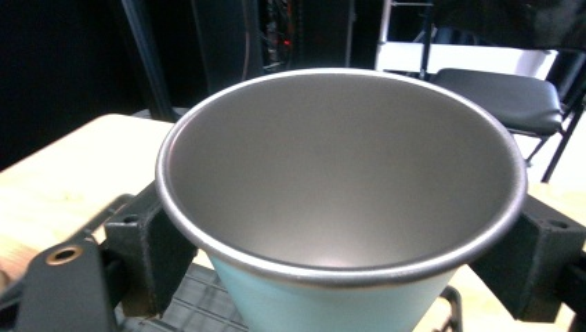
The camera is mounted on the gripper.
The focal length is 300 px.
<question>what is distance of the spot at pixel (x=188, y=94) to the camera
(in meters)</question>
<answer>1.485 meters</answer>
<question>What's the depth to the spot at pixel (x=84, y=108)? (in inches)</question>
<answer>47.7 inches</answer>
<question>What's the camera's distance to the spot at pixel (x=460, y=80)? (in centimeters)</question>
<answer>100.4 centimeters</answer>
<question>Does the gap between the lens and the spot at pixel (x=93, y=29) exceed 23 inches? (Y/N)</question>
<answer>Y</answer>
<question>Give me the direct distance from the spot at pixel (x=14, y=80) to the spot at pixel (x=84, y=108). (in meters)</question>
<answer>0.247 meters</answer>
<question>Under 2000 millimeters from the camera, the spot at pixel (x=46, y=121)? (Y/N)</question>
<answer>Y</answer>
